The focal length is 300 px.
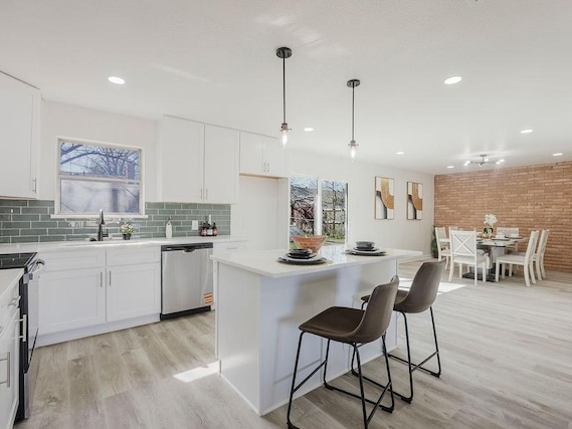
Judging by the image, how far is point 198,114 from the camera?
354 centimetres

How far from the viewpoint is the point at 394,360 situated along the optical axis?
2583mm

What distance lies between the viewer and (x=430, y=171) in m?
8.14

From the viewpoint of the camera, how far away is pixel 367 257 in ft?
7.23

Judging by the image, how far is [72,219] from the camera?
3.31 m

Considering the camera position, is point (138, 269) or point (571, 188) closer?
point (138, 269)

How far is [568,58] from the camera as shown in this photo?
234 centimetres

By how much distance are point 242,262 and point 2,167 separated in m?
2.42

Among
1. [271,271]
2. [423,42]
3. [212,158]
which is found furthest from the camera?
[212,158]

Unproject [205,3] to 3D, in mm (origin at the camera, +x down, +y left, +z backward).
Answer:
(-1206, 461, -1724)

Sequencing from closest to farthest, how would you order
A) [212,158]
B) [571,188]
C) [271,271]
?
[271,271], [212,158], [571,188]

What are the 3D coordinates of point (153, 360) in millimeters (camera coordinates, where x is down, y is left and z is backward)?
(1227, 1119, -2528)

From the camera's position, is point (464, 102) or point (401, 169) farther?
point (401, 169)

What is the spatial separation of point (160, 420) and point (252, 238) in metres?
3.34

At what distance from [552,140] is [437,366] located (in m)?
4.35

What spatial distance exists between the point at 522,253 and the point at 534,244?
135 centimetres

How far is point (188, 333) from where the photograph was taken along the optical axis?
3.10 metres

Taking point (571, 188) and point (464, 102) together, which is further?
point (571, 188)

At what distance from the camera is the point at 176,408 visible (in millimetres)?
1917

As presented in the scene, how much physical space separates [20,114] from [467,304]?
553cm

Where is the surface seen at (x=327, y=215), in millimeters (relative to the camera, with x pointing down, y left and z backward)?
(23, -843, -6267)

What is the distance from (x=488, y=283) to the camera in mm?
5436

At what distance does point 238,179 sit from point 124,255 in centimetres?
179
